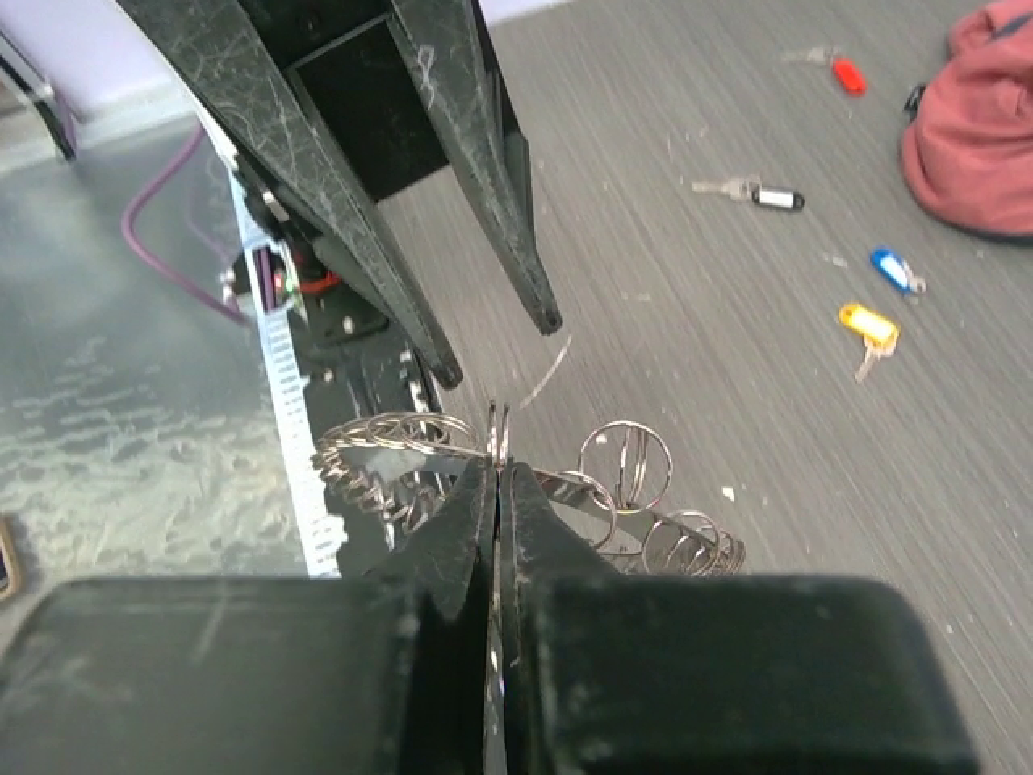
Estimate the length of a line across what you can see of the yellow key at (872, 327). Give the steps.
Actual size ≈ 4.9 cm
Edge pixels: (840, 310), (895, 340)
Apparent size = √((895 − 840)² + (340 − 310)²) = 63 px
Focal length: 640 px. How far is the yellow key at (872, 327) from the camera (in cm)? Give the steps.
Distance = focal length × actual size ÷ apparent size = 640 × 4.9 ÷ 63 = 49.8 cm
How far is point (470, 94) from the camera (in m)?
0.144
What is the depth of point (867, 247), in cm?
56.3
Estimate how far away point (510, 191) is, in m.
0.148
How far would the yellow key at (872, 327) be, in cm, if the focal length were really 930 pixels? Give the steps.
Distance = focal length × actual size ÷ apparent size = 930 × 4.9 ÷ 63 = 72.3 cm
